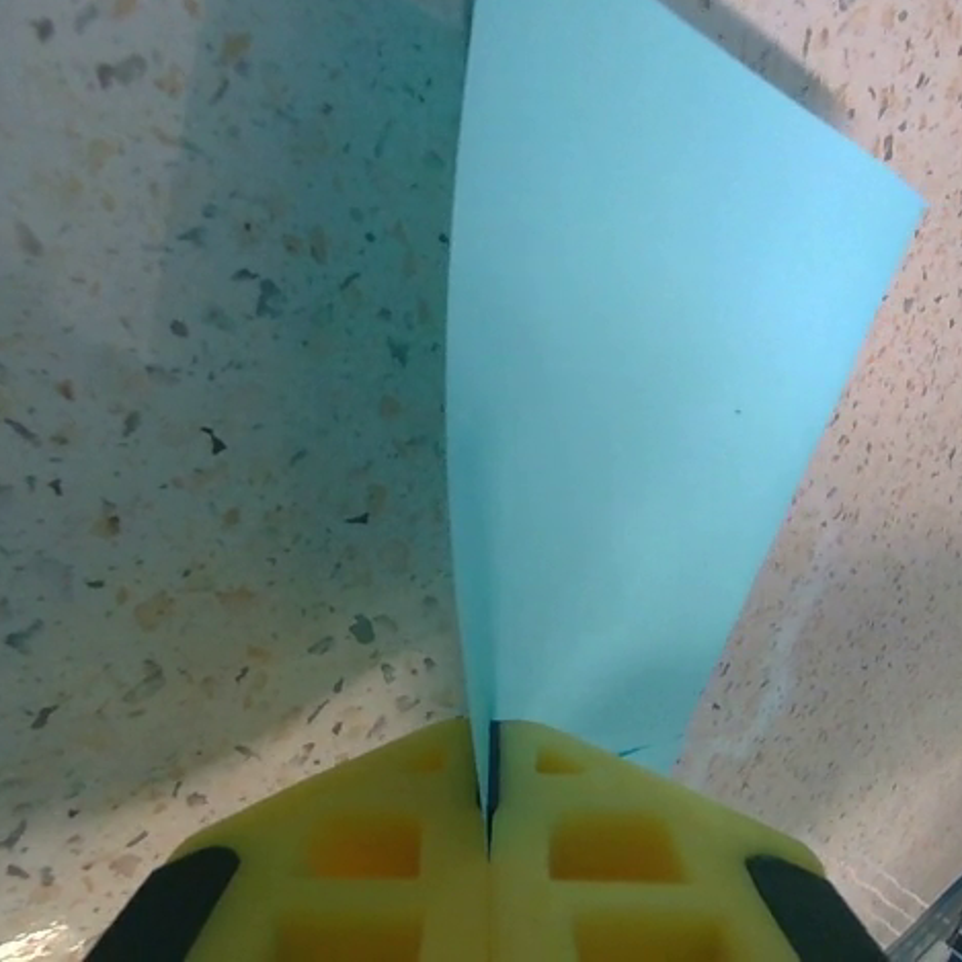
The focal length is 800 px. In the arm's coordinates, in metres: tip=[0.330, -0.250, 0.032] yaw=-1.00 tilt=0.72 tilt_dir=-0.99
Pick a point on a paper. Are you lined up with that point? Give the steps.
Paper: at (677, 253)
Spot straight below the gripper: (385, 667)
Gap right in the picture ≈ 0.052 m
Gap up in the picture ≈ 0.049 m
Picture right, in the arm's axes = (cos(yaw), sin(yaw)) = (cos(-1.00), sin(-1.00)) = (0.540, -0.841)
Picture up, in the arm's axes = (-sin(yaw), cos(yaw)) = (0.841, 0.540)
Move = gap right × picture right + gap up × picture up = 0.052 × (0.540, -0.841) + 0.049 × (0.841, 0.540) = (0.069, -0.017) m
Goal = tip + move = (0.330, -0.250) + (0.069, -0.017) = (0.399, -0.267) m
Length of the move = √(0.069² + (-0.017)²) = 0.071 m
Lined up (within 0.02 m)? 0.071 ≥ 0.02, so no
